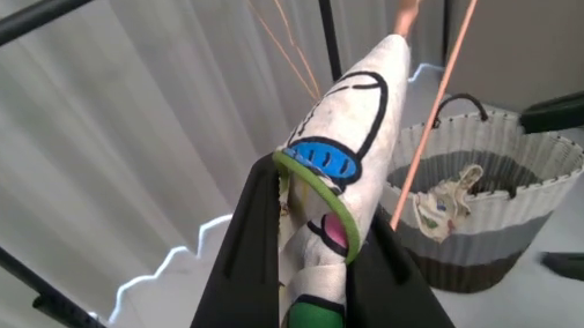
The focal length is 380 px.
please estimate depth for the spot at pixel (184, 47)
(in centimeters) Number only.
118.6
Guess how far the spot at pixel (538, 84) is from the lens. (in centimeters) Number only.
160.9
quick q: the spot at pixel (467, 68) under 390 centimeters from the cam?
Yes.
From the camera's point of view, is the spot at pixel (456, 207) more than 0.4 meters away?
Yes.
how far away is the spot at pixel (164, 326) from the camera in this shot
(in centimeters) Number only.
132.8
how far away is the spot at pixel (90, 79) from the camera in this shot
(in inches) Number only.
41.3
